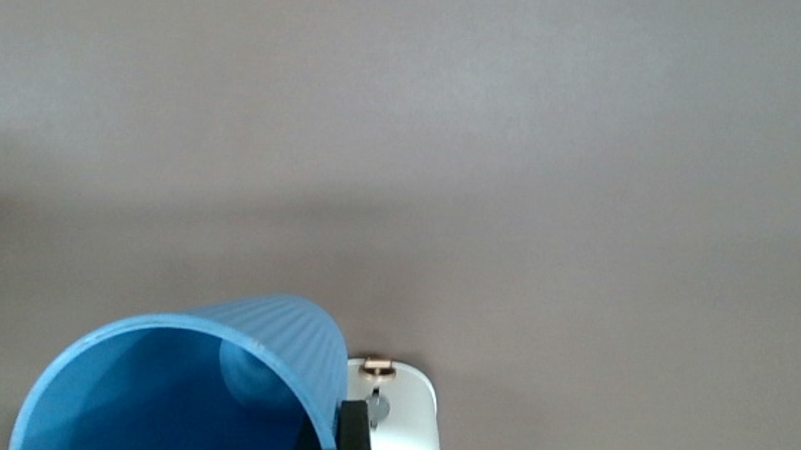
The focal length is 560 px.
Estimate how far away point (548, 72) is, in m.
0.55
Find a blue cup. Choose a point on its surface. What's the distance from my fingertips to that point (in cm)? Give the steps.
Where the fingertips would meet: pixel (339, 429), depth ≈ 16.4 cm
Blue cup: pixel (158, 397), depth ≈ 18.9 cm
Ahead = object depth − fingertip depth = 18.9 − 16.4 = 2.5 cm
Right of the fingertips ≈ -6.4 cm
Down from the fingertips ≈ -0.1 cm
Straight-line distance = √(ahead² + right² + down²) = √(2.5² + (-6.4)² + (-0.1)²) = 6.9 cm
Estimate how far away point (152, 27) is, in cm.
56.3
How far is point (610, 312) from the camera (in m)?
0.59
